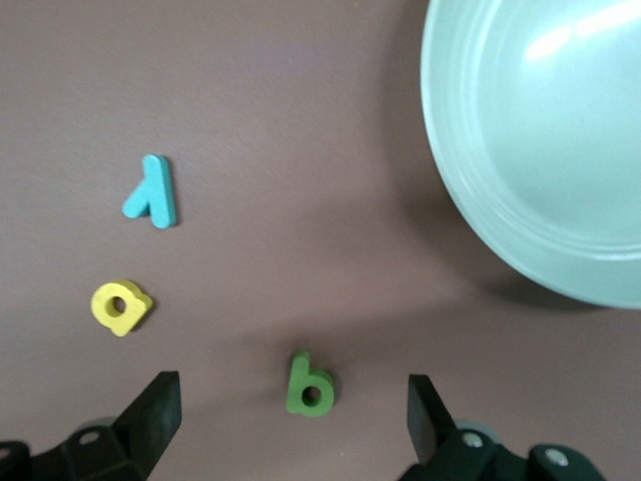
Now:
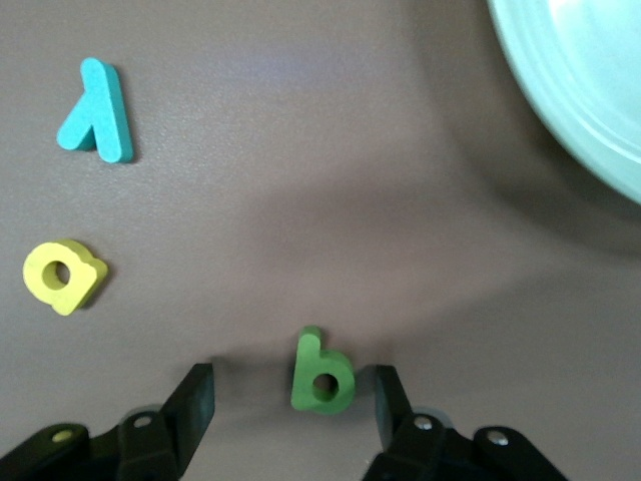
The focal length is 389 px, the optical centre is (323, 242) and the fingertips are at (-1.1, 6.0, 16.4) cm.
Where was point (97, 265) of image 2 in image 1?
[145, 299]
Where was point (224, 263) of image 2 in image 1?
[238, 299]
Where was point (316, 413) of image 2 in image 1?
[304, 415]
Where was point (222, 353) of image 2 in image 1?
[233, 365]
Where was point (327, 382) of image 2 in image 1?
[312, 392]
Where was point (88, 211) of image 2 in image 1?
[142, 261]
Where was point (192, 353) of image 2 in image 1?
[212, 366]
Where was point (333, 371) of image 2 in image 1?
[317, 384]
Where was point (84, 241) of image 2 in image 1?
[137, 281]
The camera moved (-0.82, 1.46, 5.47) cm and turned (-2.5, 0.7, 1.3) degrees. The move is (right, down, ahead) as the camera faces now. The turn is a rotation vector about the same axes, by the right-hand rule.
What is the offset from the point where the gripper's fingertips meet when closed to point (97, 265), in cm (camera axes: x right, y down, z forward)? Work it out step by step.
In image 1: (145, 299)
Lens distortion: small
Without the rotation = (145, 299) rotated by (2.5, -0.7, -1.3) degrees = (141, 286)
Parallax in x = 141 - 97 = 44 px
Pixels from centre = 141 - 323 = -182 px
Depth = (focal length * move right - pixels from centre * move ahead) / parallax = (389 * (-0.82) - (-182) * 5.47) / 44 = (-318.98 - (-995.54)) / 44 = 676.56 / 44 = 15.4 cm
Right of the camera = (x - centre x) * depth / focal length = (97 - 323) * 15.4 / 389 = -8.9 cm
Down from the camera = (y - centre y) * depth / focal length = (265 - 242) * 15.4 / 389 = 0.9 cm
Offset = (right, down, depth) - fingertips = (-8.9, 0.9, 15.4) - (-1.1, 6.0, 16.4) = (-7.8, -5.1, -1.0) cm
If I closed now, would that point be between the fingertips? no
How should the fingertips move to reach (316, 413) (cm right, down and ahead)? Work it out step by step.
In image 1: (304, 415)
Lens distortion: small
Without the rotation = (304, 415) rotated by (2.5, -0.7, -1.3) degrees = (303, 396)
Parallax in y = 396 - 413 = -17 px
Pixels from centre = 396 - 242 = 154 px
Depth = (focal length * move down - pixels from centre * move ahead) / parallax = (389 * 1.46 - 154 * 5.47) / (-17) = (567.94 - 842.38) / (-17) = -274.44 / (-17) = 16.1 cm
Right of the camera = (x - centre x) * depth / focal length = (316 - 323) * 16.1 / 389 = -0.3 cm
Down from the camera = (y - centre y) * depth / focal length = (413 - 242) * 16.1 / 389 = 7.1 cm
Offset = (right, down, depth) - fingertips = (-0.3, 7.1, 16.1) - (-1.1, 6.0, 16.4) = (0.8, 1.1, -0.3) cm
If I closed now, would that point be between the fingertips? maybe
